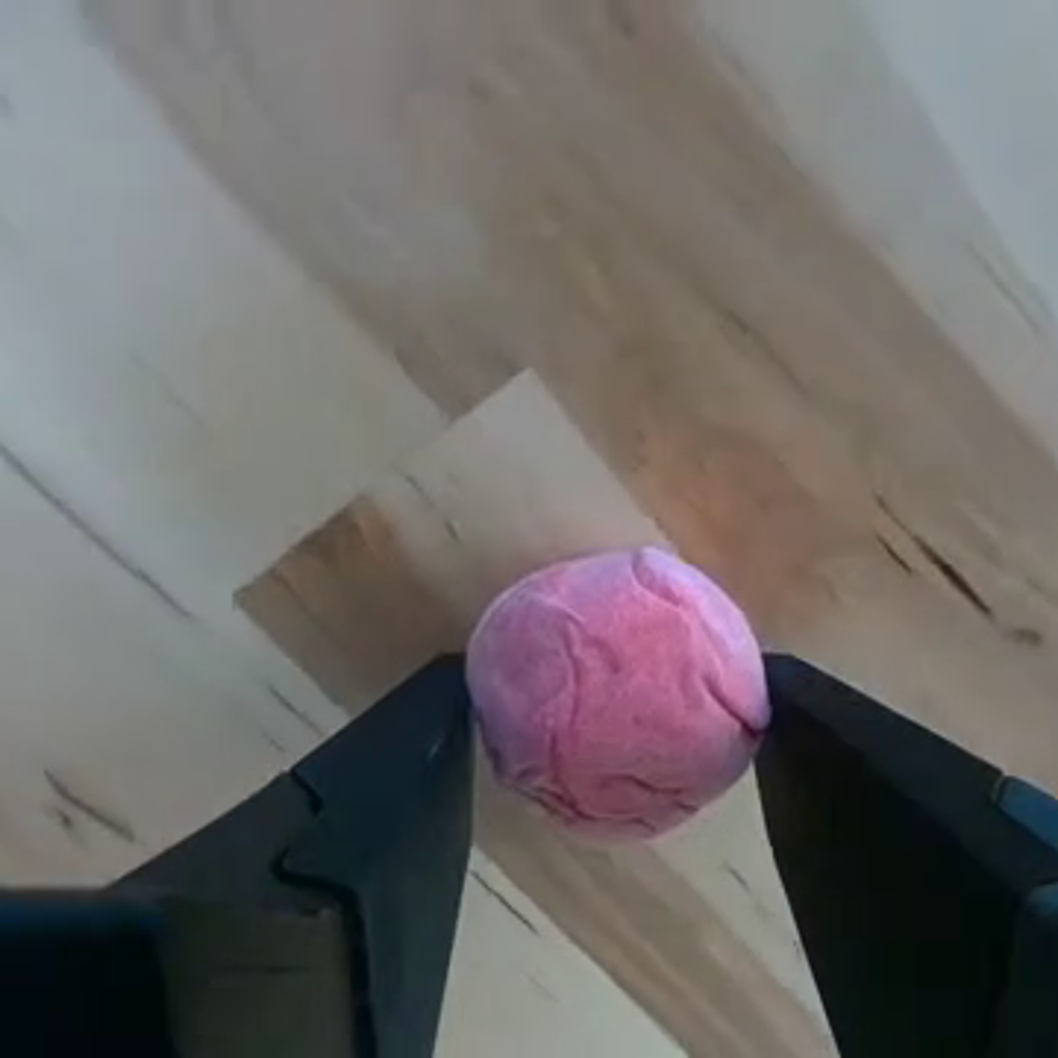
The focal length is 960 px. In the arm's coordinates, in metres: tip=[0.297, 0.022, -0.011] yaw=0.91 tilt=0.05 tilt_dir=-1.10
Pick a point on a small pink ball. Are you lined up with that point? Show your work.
Small pink ball: at (618, 683)
Going straight down, the gripper lands at: (633, 704)
Offset right in the picture ≈ -0.002 m
Offset up in the picture ≈ 0.011 m
Picture right, in the arm's axes = (cos(yaw), sin(yaw)) = (cos(0.91), sin(0.91)) = (0.614, 0.790)
Picture up, in the arm's axes = (-sin(yaw), cos(yaw)) = (-0.790, 0.614)
Move = offset right * picture right + offset up * picture up = -0.002 * (0.614, 0.790) + 0.011 * (-0.790, 0.614) = (-0.010, 0.005) m
New position = tip + move = (0.297, 0.022) + (-0.010, 0.005) = (0.287, 0.027) m
Distance to move = sqrt((-0.010)^2 + 0.005^2) = 0.011 m
Lined up (within 0.02 m)? 0.011 < 0.02, so yes
